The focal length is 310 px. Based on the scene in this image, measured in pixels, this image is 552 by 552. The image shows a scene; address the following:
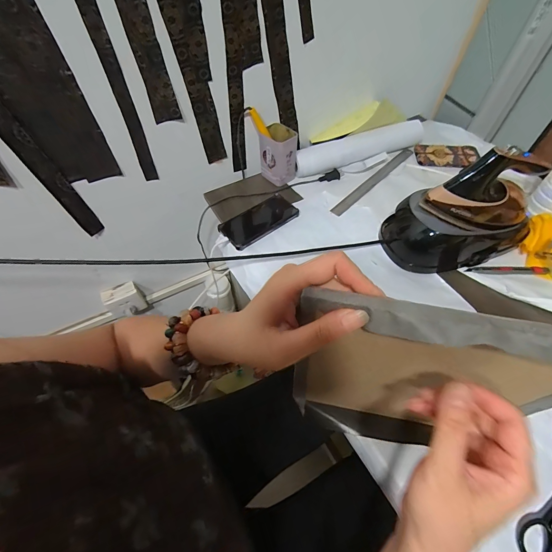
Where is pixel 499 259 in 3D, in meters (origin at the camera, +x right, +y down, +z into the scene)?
(0.445, -0.035, 0.608)

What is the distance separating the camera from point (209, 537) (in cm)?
25.6

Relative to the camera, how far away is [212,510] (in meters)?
0.28

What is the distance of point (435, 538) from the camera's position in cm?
21.0

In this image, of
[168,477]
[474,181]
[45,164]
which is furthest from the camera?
[45,164]

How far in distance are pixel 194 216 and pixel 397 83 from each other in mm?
608

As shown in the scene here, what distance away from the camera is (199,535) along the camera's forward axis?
0.820ft

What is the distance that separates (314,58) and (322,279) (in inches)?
24.87

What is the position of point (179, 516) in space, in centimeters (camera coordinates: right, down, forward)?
(-7.4, 18.4, 25.0)

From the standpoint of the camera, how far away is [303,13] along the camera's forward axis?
0.57m

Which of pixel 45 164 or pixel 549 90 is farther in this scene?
pixel 549 90

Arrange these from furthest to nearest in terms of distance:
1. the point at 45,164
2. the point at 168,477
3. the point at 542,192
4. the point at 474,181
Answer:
the point at 542,192
the point at 45,164
the point at 474,181
the point at 168,477

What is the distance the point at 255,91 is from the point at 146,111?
0.725 ft

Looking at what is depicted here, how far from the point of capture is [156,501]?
0.25 m

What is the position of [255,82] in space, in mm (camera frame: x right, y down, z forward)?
(-40, -396, 625)

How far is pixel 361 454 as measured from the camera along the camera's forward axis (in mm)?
436

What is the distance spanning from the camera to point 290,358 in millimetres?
225

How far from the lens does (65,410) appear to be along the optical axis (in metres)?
0.24

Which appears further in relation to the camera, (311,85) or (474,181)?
(311,85)

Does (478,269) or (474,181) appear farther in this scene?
(478,269)

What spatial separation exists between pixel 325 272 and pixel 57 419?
8.60 inches

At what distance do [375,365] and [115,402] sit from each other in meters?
0.24

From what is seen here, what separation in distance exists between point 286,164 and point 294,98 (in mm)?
160
